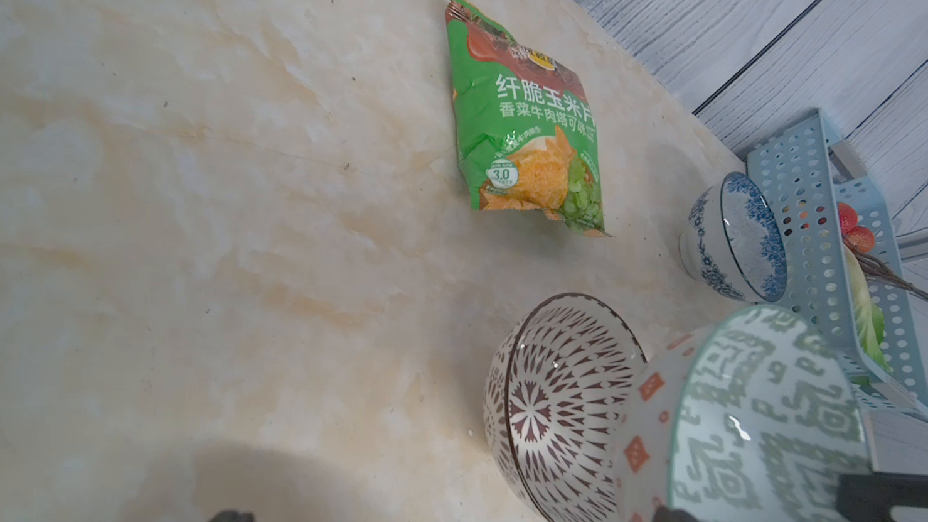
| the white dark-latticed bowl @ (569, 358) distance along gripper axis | 139 millimetres |
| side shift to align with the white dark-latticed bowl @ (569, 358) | right by 79 millimetres |
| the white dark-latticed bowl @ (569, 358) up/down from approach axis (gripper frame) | down by 65 millimetres |
